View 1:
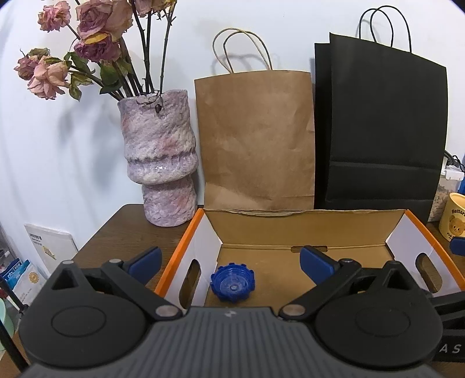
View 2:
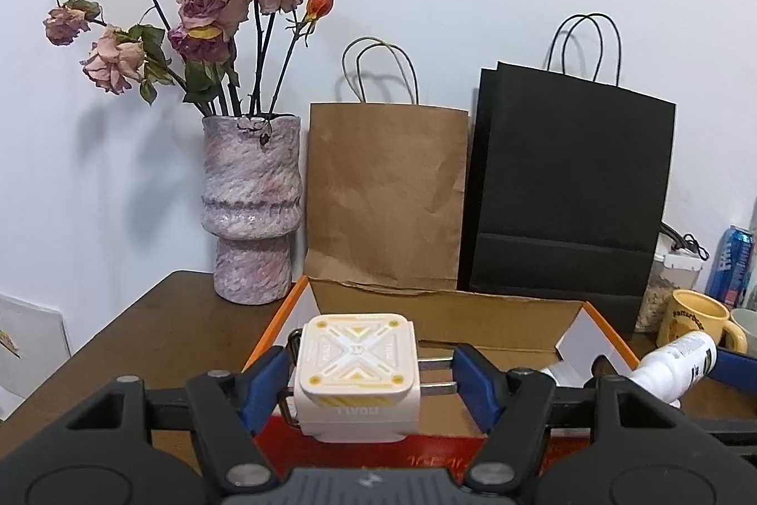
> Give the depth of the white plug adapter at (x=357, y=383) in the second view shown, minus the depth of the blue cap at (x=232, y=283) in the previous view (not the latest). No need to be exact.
-116 millimetres
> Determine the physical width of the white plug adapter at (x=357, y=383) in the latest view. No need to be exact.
40 millimetres
